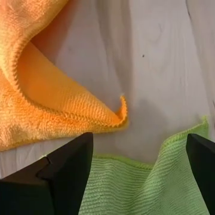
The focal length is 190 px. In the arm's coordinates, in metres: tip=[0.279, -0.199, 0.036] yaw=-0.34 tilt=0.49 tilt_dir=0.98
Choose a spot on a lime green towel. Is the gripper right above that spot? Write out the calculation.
Lime green towel: at (137, 185)
Where the gripper would land: (130, 140)
Offset right in the image ≈ 0.005 m
Offset up in the image ≈ -0.034 m
Image right, in the arm's axes = (cos(yaw), sin(yaw)) = (cos(-0.34), sin(-0.34)) = (0.943, -0.333)
Image up, in the arm's axes = (-sin(yaw), cos(yaw)) = (0.333, 0.943)
Move = offset right * image right + offset up * image up = 0.005 * (0.943, -0.333) + (-0.034) * (0.333, 0.943) = (-0.007, -0.034) m
Target = tip + move = (0.279, -0.199) + (-0.007, -0.034) = (0.272, -0.233) m
Distance to move = sqrt((-0.007)^2 + (-0.034)^2) = 0.035 m
Lined up (within 0.02 m)? 0.035 >= 0.02, so no
